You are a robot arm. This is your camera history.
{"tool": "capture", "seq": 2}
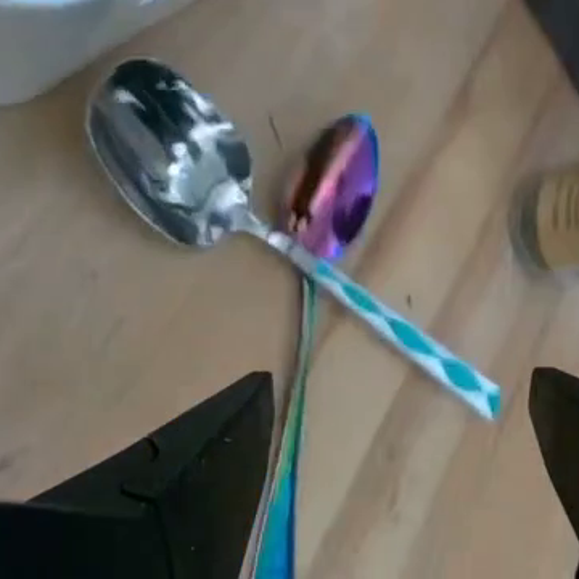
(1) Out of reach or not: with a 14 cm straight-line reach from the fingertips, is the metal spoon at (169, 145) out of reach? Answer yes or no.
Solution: No.
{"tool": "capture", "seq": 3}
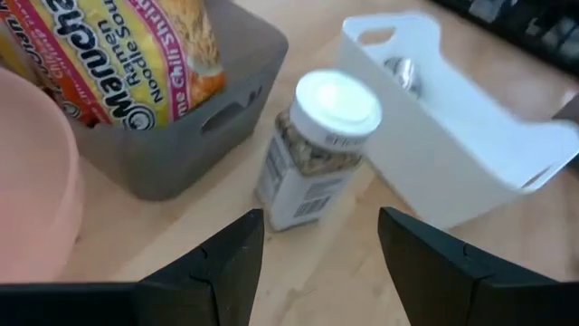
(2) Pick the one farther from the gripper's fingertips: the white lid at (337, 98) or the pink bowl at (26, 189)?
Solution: The pink bowl.
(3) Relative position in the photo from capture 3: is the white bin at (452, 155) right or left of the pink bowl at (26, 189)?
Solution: Right.
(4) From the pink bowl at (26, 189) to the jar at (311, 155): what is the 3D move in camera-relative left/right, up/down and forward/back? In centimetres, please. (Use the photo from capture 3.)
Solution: Right: 16.6 cm, then up: 1.9 cm, then back: 2.1 cm.
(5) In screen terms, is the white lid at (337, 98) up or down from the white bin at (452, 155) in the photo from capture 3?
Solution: Up.
